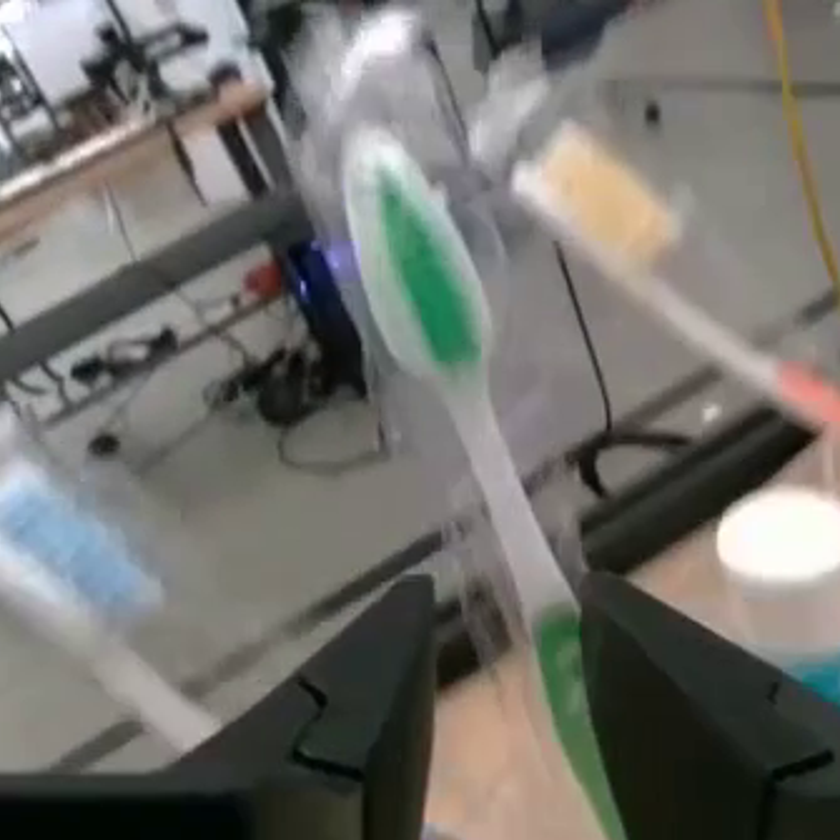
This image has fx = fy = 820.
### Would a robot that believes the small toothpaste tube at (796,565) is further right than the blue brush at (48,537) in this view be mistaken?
No

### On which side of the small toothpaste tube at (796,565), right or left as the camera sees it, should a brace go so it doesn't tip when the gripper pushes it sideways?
Right

